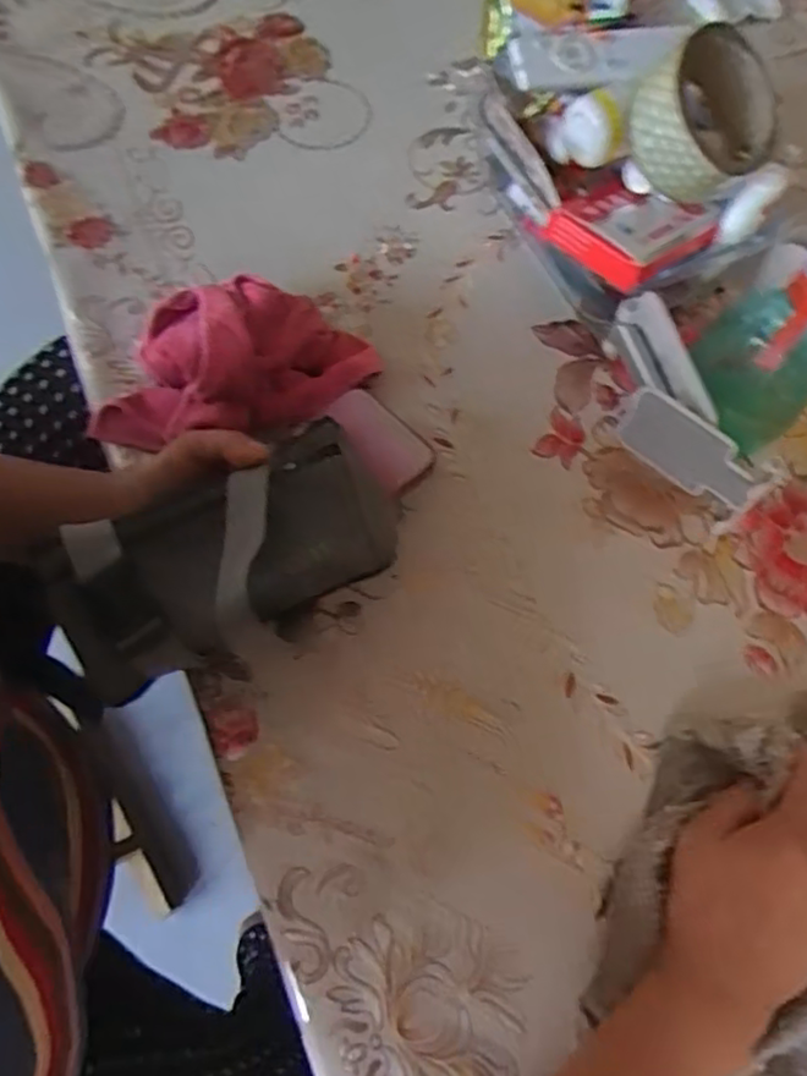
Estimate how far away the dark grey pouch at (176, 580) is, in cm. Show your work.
Edges: (62, 631), (371, 471)
True size: about 18.5 cm
Size in pixels = sqrt((371 - 62)^2 + (631 - 471)^2) = 348 px
Focal length: about 750 px
Distance from the camera = focal length * true size / size in pixels = 750 * 18.5 / 348 = 39.9 cm
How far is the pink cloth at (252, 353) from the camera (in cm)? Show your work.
Edges: (93, 415), (380, 371)
True size: about 19.0 cm
Size in pixels = sqrt((380 - 93)^2 + (415 - 371)^2) = 290 px
Distance from the camera = focal length * true size / size in pixels = 750 * 19.0 / 290 = 49.1 cm
